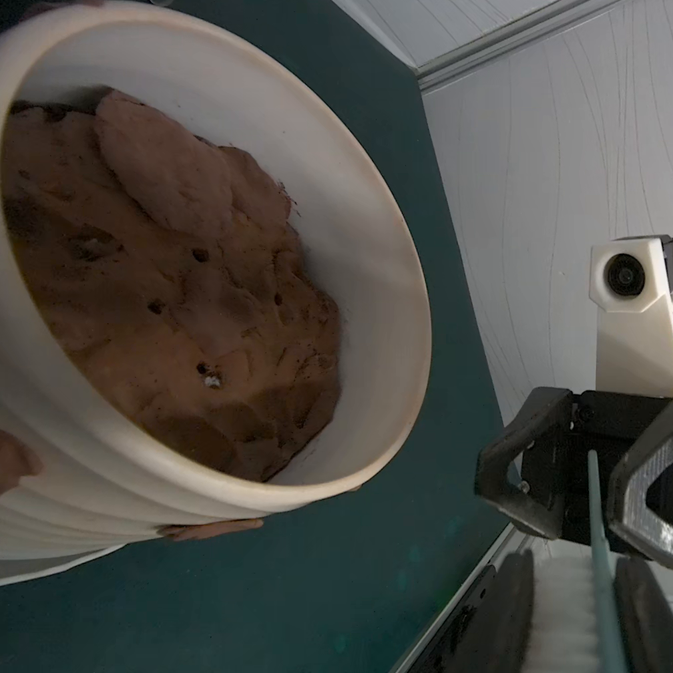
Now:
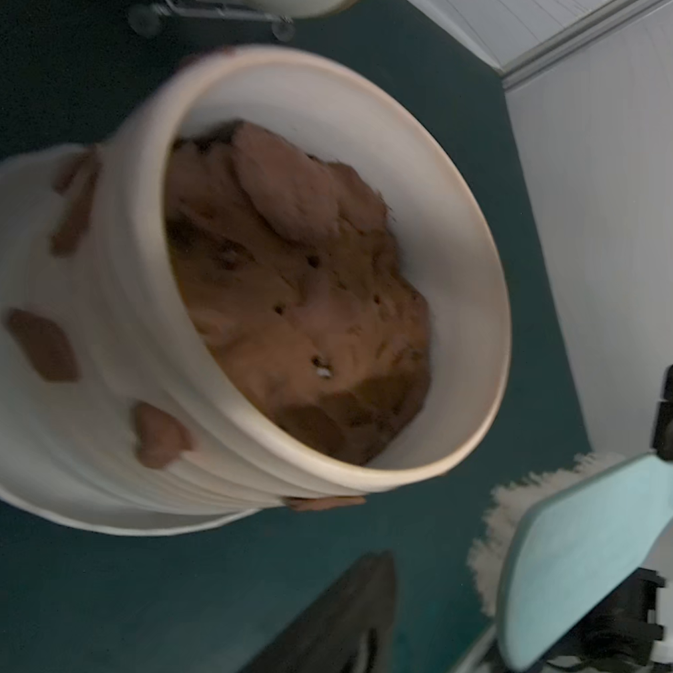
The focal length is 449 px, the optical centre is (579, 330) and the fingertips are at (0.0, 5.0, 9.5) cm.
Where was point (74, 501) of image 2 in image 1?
out of view
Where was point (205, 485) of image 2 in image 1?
[53, 519]
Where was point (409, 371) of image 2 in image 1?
[315, 380]
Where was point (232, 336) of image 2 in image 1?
[92, 339]
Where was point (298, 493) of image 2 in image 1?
[180, 519]
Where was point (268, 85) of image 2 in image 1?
[143, 50]
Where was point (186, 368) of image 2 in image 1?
[30, 371]
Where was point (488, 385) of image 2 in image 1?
[406, 393]
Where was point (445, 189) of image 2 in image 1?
[359, 184]
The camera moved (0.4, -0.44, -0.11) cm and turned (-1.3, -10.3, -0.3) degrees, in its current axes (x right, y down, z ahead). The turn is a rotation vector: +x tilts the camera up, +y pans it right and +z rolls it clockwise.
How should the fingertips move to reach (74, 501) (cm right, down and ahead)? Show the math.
Same point in image 1: out of view, so can't triangulate
Depth by eye ≈ 20.8 cm
Right of the camera ≈ -23.5 cm
Down from the camera ≈ 7.5 cm
Offset = (right, down, depth) − fingertips = (-23.5, 7.5, 20.8) − (0.0, 5.0, 9.5) = (-23.5, 2.5, 11.3) cm
If I closed now, would that point be between the fingertips? no
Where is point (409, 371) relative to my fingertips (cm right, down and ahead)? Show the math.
Same point in image 1: (315, 380)
Lens distortion: small
With the camera's turn undone = (315, 380) rotated by (1.3, 10.3, 0.3) degrees = (414, 365)
Shift in y = 365 − 371 = -6 px, too small to triangulate
Depth by eye ≈ 30.1 cm
Right of the camera = (x − centre x) × depth / focal length = (409 − 579) × 30.1 / 449 = -11.4 cm
Down from the camera = (y − centre y) × depth / focal length = (371 − 330) × 30.1 / 449 = 2.7 cm
Offset = (right, down, depth) − fingertips = (-11.4, 2.7, 30.1) − (0.0, 5.0, 9.5) = (-11.4, -2.3, 20.6) cm
If I closed now, would that point be between the fingertips? no
